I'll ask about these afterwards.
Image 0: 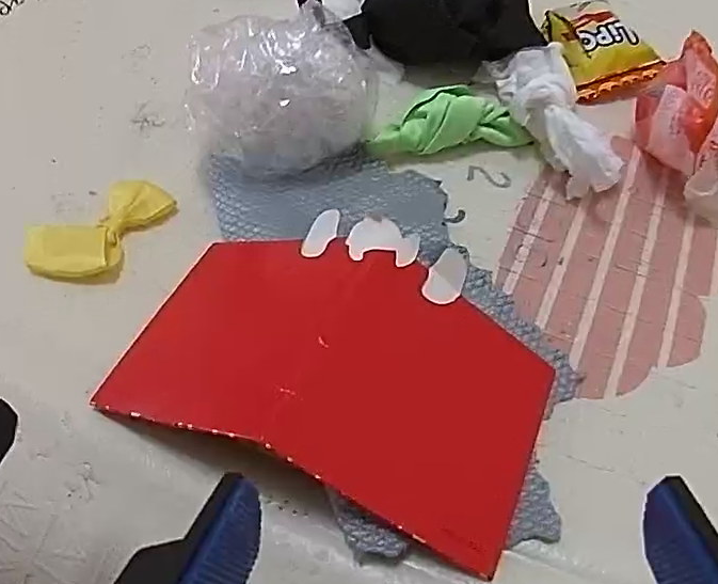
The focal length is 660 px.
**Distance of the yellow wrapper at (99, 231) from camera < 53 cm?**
Yes

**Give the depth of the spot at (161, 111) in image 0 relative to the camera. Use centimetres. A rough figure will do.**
Its depth is about 33 cm.

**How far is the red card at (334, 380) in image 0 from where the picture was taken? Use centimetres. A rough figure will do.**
Depth: 20 cm.

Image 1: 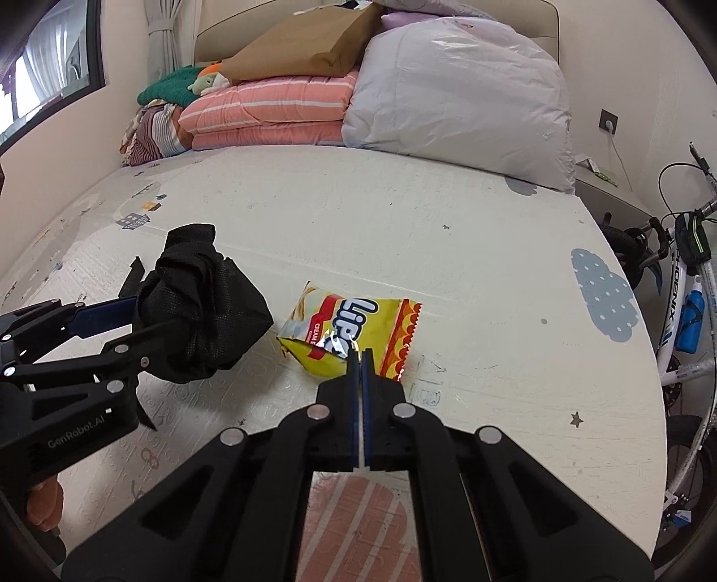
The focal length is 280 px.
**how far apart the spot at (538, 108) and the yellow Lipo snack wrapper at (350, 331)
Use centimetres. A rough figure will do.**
Looks like 54 cm.

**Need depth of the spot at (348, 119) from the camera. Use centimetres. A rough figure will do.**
I'd say 52 cm.

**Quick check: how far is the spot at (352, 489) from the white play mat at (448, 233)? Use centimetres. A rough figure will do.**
Just about 28 cm.

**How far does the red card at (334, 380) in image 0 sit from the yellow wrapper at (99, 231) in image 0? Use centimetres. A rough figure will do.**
Close to 14 cm.

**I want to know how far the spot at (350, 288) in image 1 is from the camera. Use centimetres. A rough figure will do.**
Approximately 26 cm.

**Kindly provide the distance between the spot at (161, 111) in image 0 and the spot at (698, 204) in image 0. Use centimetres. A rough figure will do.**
approx 28 cm

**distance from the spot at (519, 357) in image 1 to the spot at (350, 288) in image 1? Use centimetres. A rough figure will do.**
approx 16 cm

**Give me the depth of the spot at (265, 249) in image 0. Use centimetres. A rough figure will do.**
Roughly 25 cm.

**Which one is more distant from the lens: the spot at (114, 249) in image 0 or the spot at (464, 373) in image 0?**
the spot at (114, 249) in image 0

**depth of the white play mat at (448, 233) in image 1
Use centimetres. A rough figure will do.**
32 cm.

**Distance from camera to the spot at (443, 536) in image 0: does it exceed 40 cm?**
No

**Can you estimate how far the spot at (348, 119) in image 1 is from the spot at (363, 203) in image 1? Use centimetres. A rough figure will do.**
Around 29 cm, point to point.

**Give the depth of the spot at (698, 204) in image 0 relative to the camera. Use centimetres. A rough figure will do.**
I'd say 28 cm.

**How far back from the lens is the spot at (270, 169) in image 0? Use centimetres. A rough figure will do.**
28 cm or so.

